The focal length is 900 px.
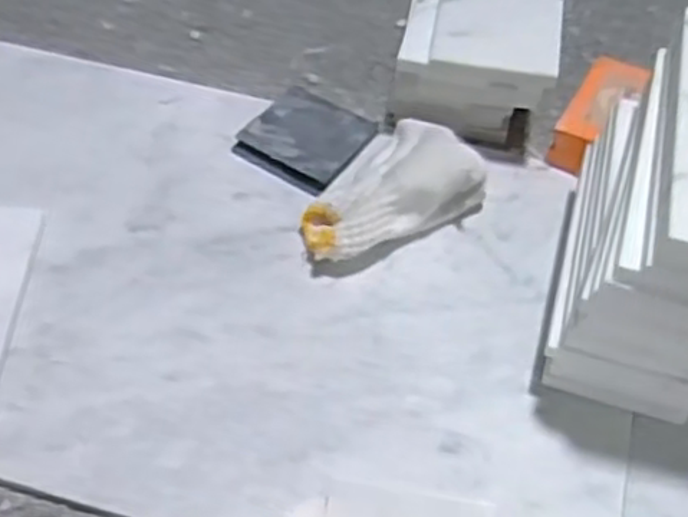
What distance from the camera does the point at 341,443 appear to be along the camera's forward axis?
1.561ft

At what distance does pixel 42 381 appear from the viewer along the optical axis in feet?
1.592

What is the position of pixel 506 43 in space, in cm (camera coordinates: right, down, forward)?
(9.8, -13.0, 56.7)

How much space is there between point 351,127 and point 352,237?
0.371ft

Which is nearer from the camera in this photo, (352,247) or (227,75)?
(352,247)

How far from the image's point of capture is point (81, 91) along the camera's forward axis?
621mm

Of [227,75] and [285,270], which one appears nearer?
[285,270]

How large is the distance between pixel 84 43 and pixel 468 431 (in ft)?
1.354

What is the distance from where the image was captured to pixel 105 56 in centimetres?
66.8

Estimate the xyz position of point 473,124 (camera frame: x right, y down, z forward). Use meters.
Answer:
(0.086, -0.090, 0.621)

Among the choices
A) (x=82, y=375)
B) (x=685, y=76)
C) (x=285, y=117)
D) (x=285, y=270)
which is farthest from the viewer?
(x=285, y=117)

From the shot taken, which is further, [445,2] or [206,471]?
[445,2]

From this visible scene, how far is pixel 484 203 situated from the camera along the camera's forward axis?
1.905 feet

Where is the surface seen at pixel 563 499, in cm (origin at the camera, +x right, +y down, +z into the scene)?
(11.3, 12.4, 46.5)

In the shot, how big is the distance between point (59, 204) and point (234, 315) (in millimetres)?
137

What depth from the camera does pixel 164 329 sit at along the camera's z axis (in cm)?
51.2

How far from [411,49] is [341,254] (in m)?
0.144

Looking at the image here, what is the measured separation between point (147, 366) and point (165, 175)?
0.142 metres

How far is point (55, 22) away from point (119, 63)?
0.072 meters

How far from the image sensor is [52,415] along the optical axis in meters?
0.472

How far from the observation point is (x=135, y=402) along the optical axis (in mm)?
480

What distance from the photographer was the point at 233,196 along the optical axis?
0.573 meters

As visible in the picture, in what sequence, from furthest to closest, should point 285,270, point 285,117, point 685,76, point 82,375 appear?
1. point 285,117
2. point 285,270
3. point 82,375
4. point 685,76
